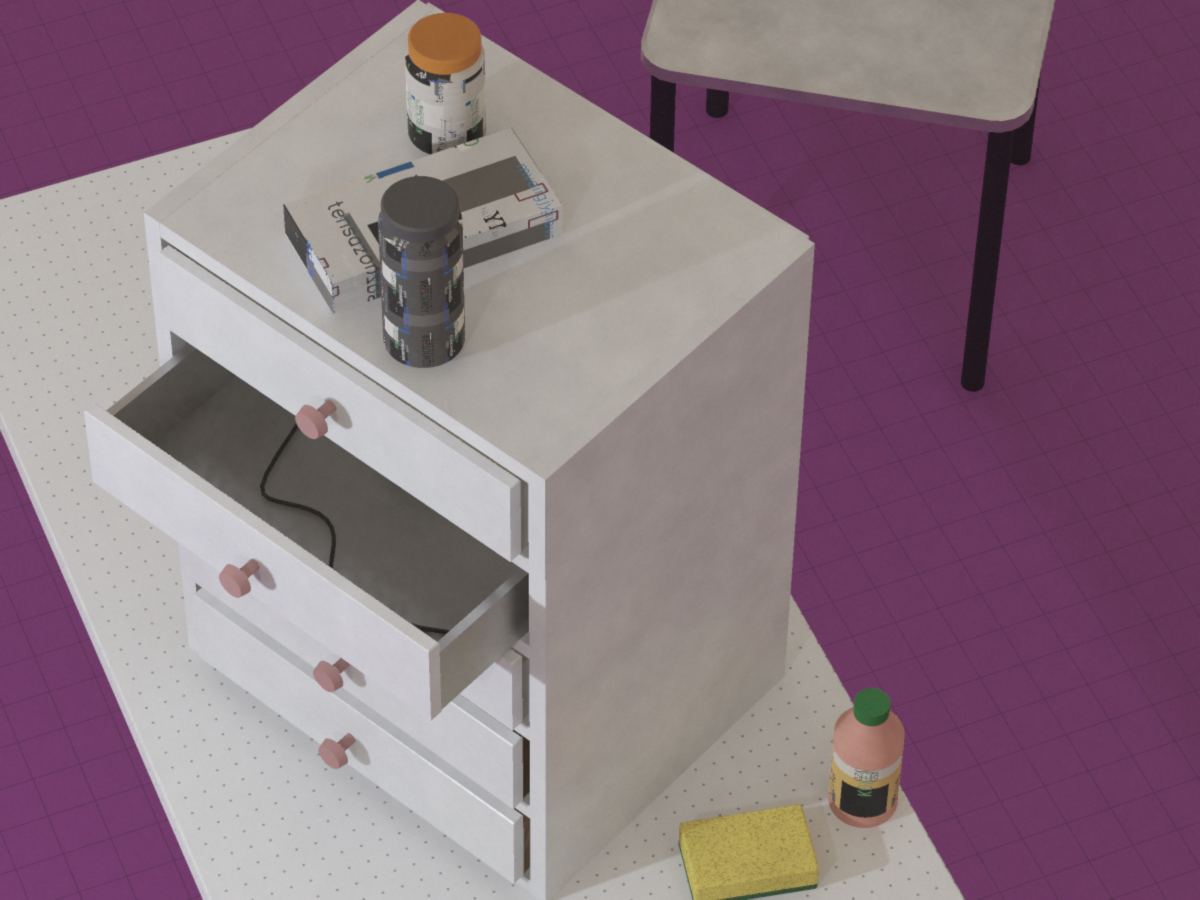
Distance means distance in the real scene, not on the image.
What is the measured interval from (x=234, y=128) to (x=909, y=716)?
1203mm

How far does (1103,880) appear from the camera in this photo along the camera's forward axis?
4557 mm

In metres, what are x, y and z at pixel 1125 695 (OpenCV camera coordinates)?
(0.582, 0.272, 4.718)

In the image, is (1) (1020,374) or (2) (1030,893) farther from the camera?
(1) (1020,374)

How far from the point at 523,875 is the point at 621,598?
32.0cm

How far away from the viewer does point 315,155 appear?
3.34 metres

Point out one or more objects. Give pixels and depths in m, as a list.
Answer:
- bottle (866,761): 3.522 m
- box (487,206): 3.256 m

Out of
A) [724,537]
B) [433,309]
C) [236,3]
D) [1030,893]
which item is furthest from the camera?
[236,3]

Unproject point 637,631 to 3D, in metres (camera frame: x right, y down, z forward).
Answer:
(0.030, 0.145, 3.398)

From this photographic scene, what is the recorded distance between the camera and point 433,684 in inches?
126.47

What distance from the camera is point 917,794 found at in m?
4.63

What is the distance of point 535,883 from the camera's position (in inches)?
138.98

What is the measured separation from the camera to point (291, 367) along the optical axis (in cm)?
325.8

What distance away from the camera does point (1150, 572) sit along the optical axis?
4.83 m

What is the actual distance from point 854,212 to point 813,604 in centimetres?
61.4

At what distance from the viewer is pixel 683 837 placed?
3550mm

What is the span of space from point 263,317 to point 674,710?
537 mm

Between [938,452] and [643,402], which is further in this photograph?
[938,452]
